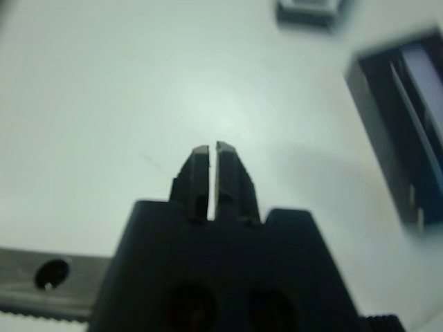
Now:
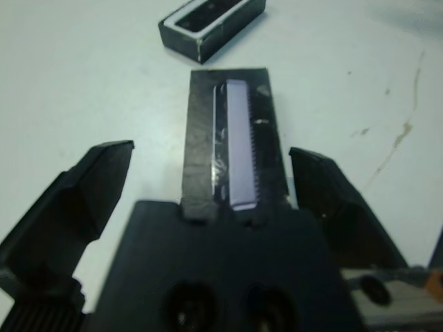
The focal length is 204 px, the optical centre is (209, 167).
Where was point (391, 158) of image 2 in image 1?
out of view
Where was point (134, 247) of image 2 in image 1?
on the gripper
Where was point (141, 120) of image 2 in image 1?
[300, 127]
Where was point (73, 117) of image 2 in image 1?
[236, 141]
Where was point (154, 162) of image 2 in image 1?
[335, 164]
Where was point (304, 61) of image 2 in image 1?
out of view
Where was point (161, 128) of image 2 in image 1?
[325, 130]
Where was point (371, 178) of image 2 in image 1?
out of view
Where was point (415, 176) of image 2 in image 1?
out of view
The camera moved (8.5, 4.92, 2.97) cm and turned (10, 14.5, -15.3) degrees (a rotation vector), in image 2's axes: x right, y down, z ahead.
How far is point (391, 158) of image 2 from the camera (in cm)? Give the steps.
Match in image 1: out of view, so can't triangulate
Estimated depth ≈ 13.2 cm
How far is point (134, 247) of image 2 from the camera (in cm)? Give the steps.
Match in image 1: it moves with the camera, so can't triangulate
Estimated depth ≈ 4.7 cm
